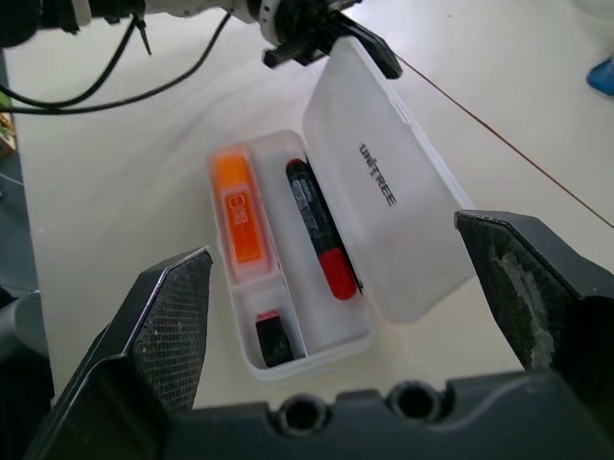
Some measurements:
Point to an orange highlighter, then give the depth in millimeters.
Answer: (239, 215), 282 mm
